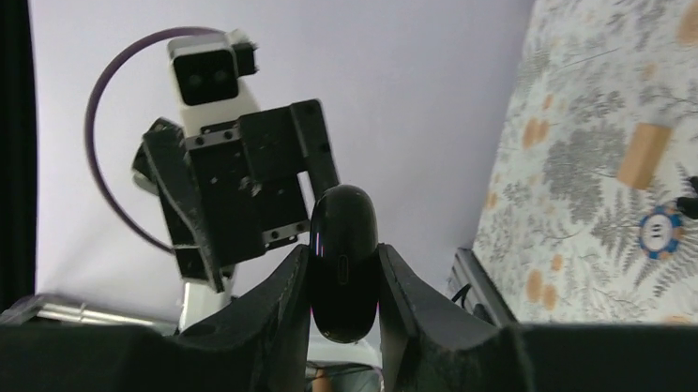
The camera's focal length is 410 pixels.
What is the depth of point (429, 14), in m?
0.73
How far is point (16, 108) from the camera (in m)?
2.00
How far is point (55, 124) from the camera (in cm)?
82.8
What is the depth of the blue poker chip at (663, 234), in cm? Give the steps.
Physical size ≈ 3.4 cm
Edges: (645, 216), (676, 247)
Size in pixels = √((676 − 645)² + (247 − 216)²) = 44 px
Distance from the camera = focal length × physical size ÷ size in pixels = 410 × 3.4 ÷ 44 = 31.7 cm
